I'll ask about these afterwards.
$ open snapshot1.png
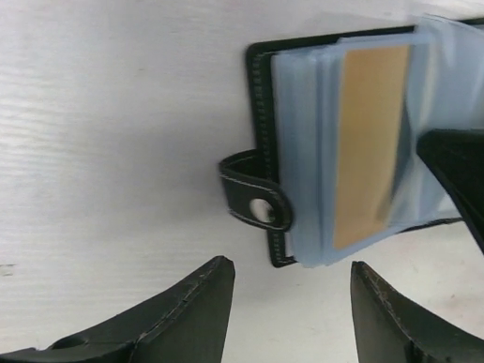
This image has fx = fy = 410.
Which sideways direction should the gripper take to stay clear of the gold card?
left
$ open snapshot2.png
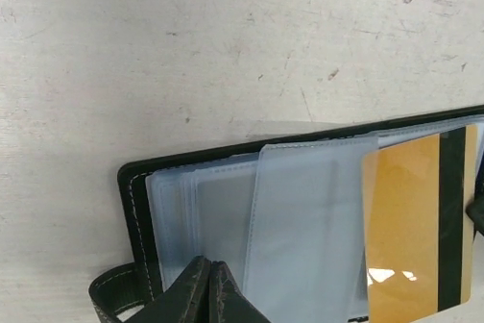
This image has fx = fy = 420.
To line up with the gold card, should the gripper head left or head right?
right
